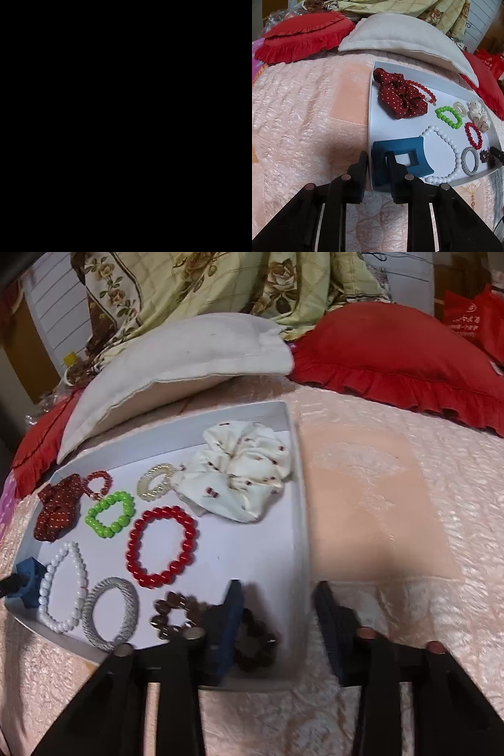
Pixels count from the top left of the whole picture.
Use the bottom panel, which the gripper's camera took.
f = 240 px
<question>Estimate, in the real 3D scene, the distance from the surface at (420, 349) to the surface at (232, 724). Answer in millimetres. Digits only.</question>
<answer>382</answer>
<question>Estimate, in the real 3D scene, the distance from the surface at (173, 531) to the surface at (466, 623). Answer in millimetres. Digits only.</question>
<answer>209</answer>
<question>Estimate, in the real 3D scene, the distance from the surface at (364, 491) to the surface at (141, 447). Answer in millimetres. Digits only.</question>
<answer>225</answer>
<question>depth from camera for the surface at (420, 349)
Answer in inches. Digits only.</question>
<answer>7.3</answer>
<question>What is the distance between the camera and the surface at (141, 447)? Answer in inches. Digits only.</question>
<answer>9.5</answer>
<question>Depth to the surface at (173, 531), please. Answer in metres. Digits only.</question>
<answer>0.174</answer>
